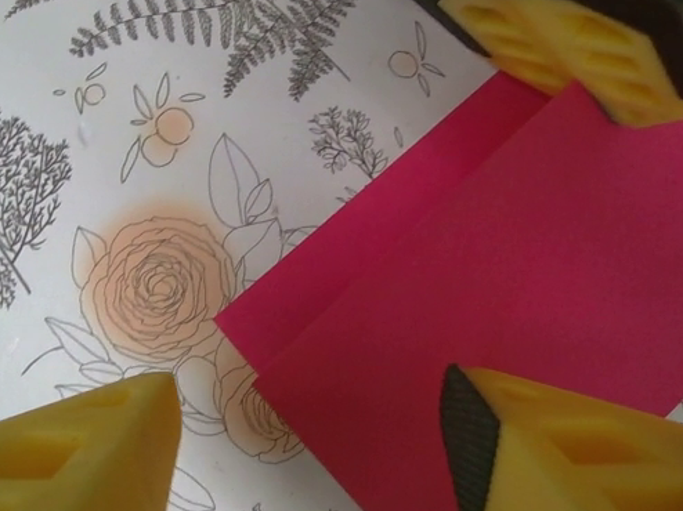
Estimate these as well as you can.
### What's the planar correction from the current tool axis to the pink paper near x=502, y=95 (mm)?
In the end effector's frame, pointing the fingers straight at the pink paper near x=502, y=95 calls for a shift of 49 millimetres to the right and 35 millimetres up.

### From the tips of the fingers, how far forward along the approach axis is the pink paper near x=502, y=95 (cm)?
Along where the gripper points, the separation between its tips and the pink paper near x=502, y=95 is 6.4 centimetres.

